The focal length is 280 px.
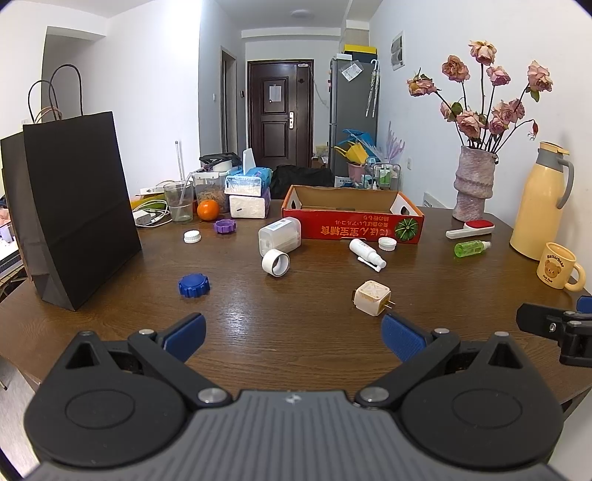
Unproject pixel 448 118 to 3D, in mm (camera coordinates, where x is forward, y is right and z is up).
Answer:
(726, 496, 416)

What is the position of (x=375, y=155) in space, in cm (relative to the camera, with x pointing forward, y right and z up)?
(258.6, 80.4, 90.9)

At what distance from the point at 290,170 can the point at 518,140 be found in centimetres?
162.7

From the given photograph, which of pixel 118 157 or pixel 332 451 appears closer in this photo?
pixel 332 451

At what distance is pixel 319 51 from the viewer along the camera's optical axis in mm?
4032

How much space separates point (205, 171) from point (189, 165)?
2.401 m

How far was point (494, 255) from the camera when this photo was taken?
0.576 m

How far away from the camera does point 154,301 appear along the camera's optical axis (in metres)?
0.426

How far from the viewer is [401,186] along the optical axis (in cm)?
224.8

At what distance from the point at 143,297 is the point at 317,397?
467 millimetres

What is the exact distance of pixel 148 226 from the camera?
0.730 meters

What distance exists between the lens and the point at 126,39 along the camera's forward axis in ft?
7.063

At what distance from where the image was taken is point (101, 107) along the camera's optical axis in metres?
2.537

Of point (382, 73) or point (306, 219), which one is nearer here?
point (306, 219)

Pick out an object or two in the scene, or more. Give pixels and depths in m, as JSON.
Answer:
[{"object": "red cardboard box", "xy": [352, 226], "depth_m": 0.626}, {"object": "blue cap", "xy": [193, 285], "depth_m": 0.442}, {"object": "brown table", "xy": [296, 333], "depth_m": 0.374}, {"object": "orange", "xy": [208, 210], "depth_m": 0.737}, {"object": "purple cap", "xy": [225, 226], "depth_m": 0.665}, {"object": "black paper bag", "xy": [74, 215], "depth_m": 0.378}]

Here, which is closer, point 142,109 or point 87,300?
point 87,300

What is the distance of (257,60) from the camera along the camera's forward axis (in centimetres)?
415.8

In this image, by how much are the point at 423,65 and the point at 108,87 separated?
3432 mm
